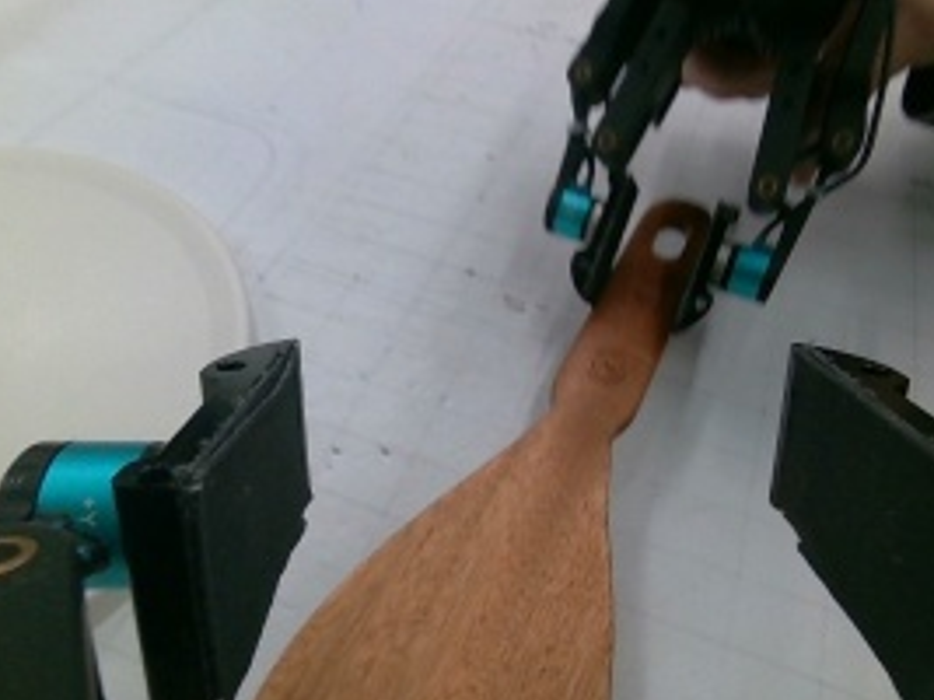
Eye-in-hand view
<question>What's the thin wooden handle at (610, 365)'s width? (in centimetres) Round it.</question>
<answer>Something like 2 cm.</answer>
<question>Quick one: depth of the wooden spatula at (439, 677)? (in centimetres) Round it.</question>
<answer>The depth is 17 cm.</answer>
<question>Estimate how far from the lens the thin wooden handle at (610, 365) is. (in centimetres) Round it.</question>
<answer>About 22 cm.</answer>
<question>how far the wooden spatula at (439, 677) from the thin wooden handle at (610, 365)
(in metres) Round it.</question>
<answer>Best guess: 0.10 m.</answer>
